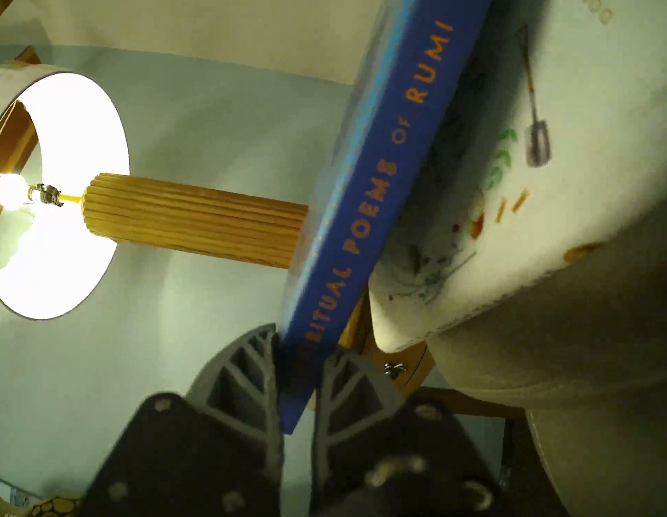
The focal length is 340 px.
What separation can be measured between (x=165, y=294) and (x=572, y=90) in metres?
0.927

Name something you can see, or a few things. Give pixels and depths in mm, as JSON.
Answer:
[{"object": "white book", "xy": [563, 143], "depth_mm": 79}]

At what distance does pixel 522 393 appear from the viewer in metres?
0.141

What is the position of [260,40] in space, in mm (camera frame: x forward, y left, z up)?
(1086, 243, 768)

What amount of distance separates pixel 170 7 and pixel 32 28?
0.654 meters

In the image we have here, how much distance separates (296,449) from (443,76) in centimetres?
86.7

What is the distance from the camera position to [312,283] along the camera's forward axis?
0.100 meters

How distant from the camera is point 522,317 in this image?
0.384ft

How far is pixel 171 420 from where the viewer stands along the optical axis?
0.228 feet

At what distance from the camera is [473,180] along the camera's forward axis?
114 mm

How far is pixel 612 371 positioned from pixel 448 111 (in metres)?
0.108

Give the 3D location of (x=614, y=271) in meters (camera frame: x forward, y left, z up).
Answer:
(0.083, -0.074, -0.004)

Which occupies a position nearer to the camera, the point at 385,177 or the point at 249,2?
the point at 385,177

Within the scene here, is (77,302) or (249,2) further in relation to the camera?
(249,2)

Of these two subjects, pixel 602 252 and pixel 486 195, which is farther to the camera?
pixel 486 195

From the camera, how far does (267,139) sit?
1089 millimetres

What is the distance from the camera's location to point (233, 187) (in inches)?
39.50

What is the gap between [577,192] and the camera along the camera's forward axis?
0.076 m
